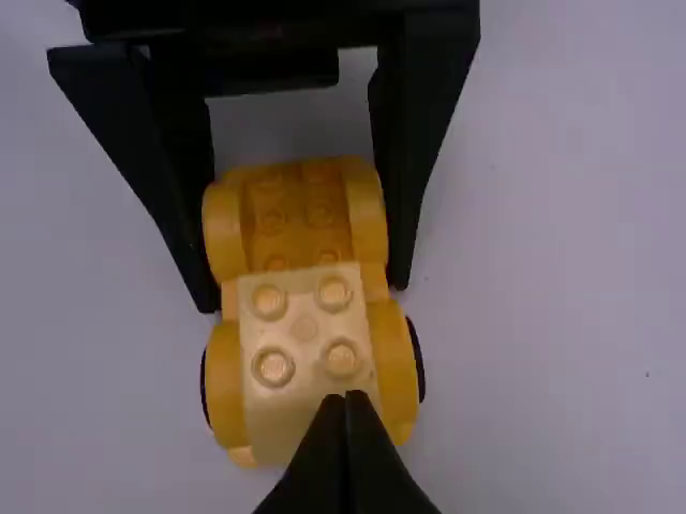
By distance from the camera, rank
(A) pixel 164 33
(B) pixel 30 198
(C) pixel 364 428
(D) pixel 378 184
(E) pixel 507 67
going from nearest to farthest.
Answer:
(C) pixel 364 428, (A) pixel 164 33, (D) pixel 378 184, (B) pixel 30 198, (E) pixel 507 67

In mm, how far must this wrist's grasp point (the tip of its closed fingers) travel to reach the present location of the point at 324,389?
11

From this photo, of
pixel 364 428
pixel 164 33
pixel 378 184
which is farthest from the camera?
pixel 378 184

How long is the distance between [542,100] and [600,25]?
0.189 ft

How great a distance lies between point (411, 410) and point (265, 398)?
38 millimetres

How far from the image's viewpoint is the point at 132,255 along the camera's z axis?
0.158 metres

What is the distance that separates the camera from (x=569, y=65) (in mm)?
190

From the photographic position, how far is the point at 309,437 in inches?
2.78

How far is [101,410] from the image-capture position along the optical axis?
138 mm

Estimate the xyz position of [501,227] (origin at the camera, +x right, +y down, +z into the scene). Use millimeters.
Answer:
(60, -13, 160)

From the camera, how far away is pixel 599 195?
0.541 ft

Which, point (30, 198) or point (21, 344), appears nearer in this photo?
point (21, 344)

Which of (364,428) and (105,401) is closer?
(364,428)

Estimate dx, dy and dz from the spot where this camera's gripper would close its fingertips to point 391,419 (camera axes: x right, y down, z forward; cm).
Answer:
(1.2, 0.6, 1.5)

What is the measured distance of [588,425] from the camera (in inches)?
5.28

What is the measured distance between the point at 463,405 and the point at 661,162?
131mm

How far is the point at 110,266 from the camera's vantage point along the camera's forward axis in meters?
0.157

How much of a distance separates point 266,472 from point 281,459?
26mm

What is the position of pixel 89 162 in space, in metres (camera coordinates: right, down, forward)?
(-0.107, -0.042, 0.174)

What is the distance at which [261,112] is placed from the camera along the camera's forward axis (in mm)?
182

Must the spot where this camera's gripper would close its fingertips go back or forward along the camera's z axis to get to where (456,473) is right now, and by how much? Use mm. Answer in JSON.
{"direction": "forward", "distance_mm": 35}

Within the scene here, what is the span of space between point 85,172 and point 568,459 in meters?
0.207

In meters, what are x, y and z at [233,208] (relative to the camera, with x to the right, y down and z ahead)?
(-0.033, -0.016, 0.124)

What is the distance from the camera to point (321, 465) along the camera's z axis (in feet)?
0.203

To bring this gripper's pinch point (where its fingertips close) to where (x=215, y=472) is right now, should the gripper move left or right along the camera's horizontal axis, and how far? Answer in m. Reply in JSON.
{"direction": "left", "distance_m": 0.041}

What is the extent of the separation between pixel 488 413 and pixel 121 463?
11.9 centimetres

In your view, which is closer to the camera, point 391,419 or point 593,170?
point 391,419
